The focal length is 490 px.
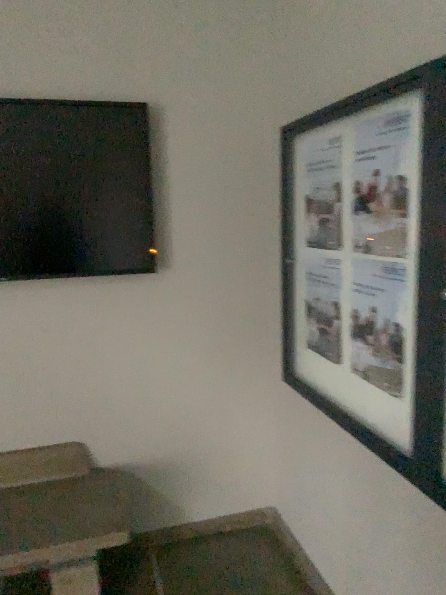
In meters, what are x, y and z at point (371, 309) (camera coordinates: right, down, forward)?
(0.49, 0.06, 1.63)

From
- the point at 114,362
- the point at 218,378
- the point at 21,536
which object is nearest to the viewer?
the point at 21,536

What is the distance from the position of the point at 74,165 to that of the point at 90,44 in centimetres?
52

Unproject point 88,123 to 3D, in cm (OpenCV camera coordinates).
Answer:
(-56, -70, 207)

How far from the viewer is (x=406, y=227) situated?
1.42 metres

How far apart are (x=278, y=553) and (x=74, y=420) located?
1.17m

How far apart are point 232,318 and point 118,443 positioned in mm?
823

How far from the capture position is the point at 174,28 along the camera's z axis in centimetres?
218

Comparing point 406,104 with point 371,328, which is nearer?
point 406,104

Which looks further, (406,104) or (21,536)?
(21,536)

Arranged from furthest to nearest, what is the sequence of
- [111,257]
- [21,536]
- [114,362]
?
1. [114,362]
2. [111,257]
3. [21,536]

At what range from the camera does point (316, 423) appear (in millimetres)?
2102

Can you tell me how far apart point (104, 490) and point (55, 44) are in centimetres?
190

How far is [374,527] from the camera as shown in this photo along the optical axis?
1.72 meters

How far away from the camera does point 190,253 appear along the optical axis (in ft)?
7.73

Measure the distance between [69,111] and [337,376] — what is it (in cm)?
152

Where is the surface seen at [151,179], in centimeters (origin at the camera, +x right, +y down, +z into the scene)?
(-32, -50, 221)

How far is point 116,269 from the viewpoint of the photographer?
7.17 ft

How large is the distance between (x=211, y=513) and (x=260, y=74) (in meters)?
2.21

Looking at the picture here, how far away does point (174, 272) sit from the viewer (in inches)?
92.5

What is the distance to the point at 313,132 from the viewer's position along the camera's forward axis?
1921mm

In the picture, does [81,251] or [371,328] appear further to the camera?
[81,251]

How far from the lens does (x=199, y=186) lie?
91.3 inches
